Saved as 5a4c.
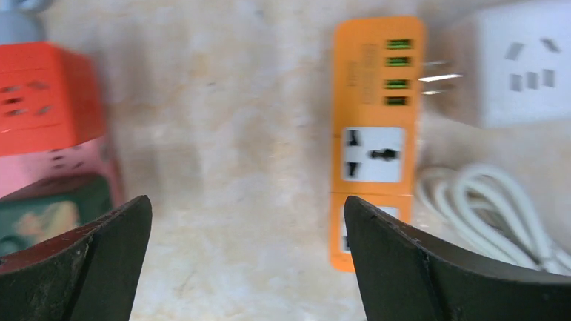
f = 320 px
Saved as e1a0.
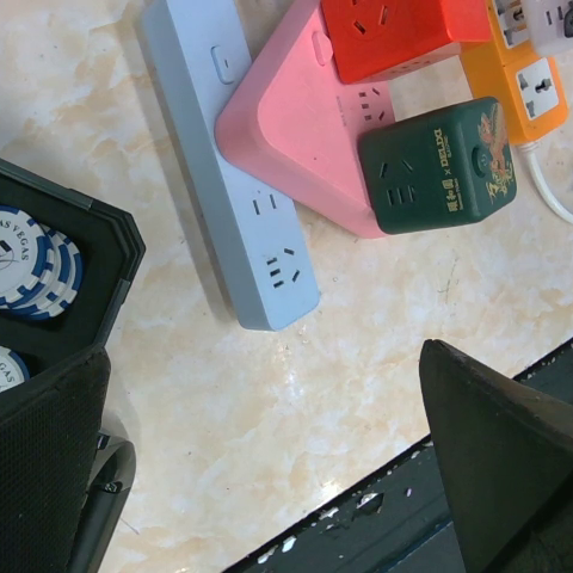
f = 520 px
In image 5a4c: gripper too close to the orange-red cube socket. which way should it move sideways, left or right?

right

